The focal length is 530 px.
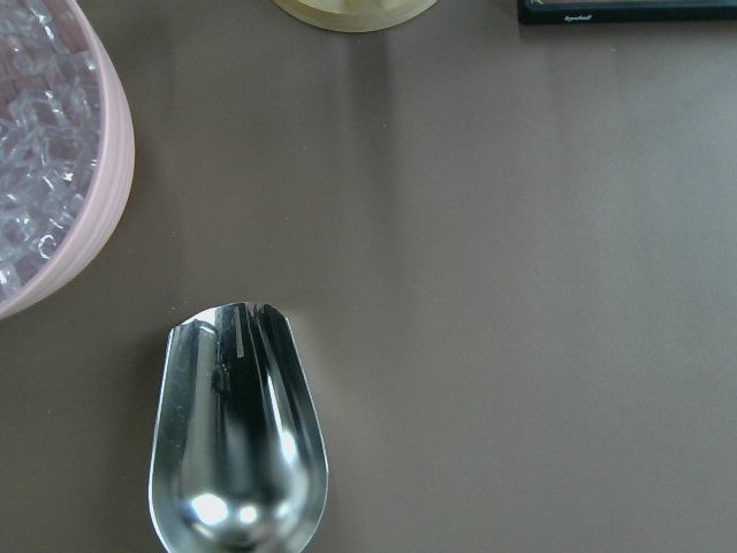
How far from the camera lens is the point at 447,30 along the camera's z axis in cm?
33.3

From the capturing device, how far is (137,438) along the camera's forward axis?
0.325 metres

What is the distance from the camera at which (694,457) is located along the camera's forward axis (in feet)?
1.044

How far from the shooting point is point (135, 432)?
325mm

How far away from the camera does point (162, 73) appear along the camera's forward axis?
33.5 centimetres

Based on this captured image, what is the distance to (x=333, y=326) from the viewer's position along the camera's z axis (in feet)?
1.070

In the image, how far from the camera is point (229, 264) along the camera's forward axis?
12.92 inches

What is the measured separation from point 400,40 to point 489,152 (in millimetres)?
90

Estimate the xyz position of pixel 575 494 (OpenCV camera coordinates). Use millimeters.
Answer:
(123, 132, 318)

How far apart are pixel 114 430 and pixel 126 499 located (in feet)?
0.139

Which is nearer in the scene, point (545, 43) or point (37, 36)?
point (37, 36)

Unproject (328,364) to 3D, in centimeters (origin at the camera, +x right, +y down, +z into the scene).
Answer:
(-2.5, 5.5, 32.6)

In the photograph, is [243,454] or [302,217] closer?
[243,454]

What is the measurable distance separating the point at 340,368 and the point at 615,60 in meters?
0.256

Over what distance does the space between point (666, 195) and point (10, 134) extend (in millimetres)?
379

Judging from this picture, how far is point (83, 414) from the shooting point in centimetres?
32.6

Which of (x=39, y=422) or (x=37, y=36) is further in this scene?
(x=39, y=422)

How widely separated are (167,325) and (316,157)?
0.454 ft

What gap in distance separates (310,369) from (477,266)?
120 millimetres

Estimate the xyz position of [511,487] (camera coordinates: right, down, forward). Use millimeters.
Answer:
(85, 128, 319)

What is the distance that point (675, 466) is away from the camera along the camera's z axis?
0.318 metres
